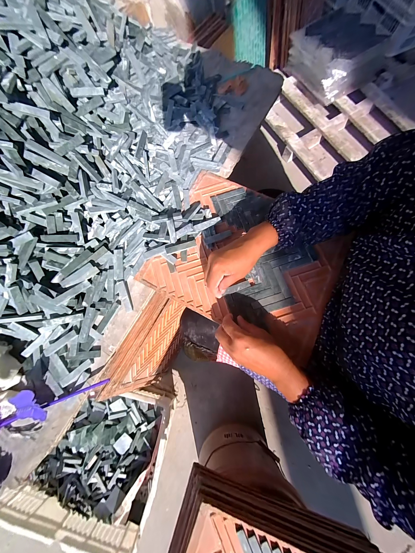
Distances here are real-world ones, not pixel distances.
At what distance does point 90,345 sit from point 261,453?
1.808 ft

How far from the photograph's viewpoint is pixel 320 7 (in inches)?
39.93

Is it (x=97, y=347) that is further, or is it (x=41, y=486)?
(x=41, y=486)

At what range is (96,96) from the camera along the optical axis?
38.6cm

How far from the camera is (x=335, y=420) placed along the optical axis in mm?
254

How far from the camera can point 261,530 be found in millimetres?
324

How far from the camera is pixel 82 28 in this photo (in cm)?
36.1

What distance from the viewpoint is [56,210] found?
0.37 metres

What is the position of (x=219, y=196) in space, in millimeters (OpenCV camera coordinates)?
(26, -178, 439)

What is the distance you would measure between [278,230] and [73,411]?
471 millimetres

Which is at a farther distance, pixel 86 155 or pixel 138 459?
pixel 138 459

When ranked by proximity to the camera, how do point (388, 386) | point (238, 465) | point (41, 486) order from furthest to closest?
point (41, 486) > point (238, 465) > point (388, 386)

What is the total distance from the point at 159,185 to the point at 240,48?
1.16 meters

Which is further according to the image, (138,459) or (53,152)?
(138,459)

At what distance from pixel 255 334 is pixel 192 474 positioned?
349 mm

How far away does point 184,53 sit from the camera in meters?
0.55

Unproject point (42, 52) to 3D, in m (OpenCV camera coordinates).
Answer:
(-0.277, -0.375, 0.332)

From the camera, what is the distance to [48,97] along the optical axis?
0.36m

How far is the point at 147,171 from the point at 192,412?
0.81 m

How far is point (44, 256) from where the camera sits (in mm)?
359

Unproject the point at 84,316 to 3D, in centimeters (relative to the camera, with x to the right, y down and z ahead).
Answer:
(-23.1, 7.6, 37.2)

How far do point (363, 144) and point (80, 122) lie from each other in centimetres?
115.6

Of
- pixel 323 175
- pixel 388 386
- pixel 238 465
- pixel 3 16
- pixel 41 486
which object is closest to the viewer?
pixel 388 386
